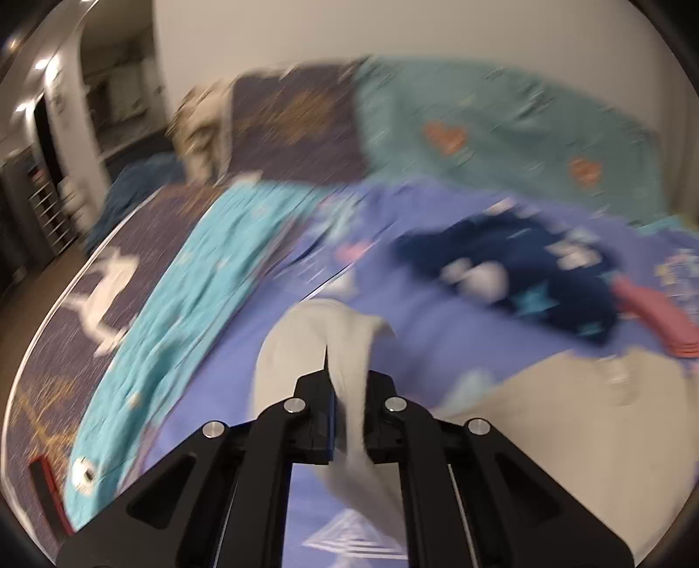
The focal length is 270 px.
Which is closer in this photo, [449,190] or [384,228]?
[384,228]

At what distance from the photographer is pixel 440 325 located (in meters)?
0.309

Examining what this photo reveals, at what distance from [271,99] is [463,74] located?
698mm

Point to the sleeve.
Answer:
(323, 345)

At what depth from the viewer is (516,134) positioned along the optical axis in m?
0.671

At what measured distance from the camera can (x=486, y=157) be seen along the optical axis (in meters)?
0.733

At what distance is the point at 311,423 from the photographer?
7.0 centimetres

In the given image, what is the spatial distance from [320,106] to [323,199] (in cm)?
52.7

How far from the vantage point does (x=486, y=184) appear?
75.2 centimetres

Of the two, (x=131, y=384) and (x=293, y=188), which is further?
(x=293, y=188)

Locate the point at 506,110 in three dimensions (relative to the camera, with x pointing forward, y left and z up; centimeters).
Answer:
(64.8, -54.3, 59.0)

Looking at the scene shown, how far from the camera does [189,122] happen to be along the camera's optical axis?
0.811 meters

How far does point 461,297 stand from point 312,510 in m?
0.322

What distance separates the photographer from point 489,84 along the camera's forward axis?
63.0cm

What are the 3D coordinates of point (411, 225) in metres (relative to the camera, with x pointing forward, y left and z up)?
(0.489, -0.122, 0.111)

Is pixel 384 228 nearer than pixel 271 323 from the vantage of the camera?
No

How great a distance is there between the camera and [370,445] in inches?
2.48

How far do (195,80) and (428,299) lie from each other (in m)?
1.423
